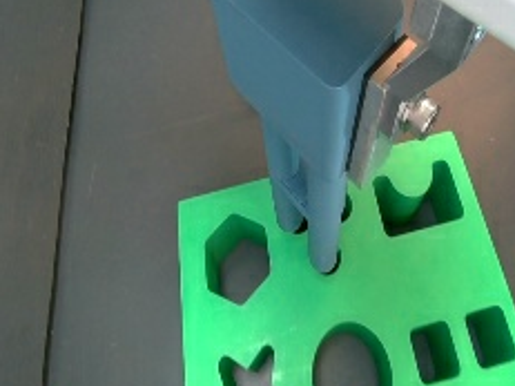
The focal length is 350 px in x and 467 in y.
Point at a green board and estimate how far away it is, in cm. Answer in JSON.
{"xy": [420, 280], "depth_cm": 24.8}
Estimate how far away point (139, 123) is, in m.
0.37
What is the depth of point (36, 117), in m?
0.34
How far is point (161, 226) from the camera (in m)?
0.33
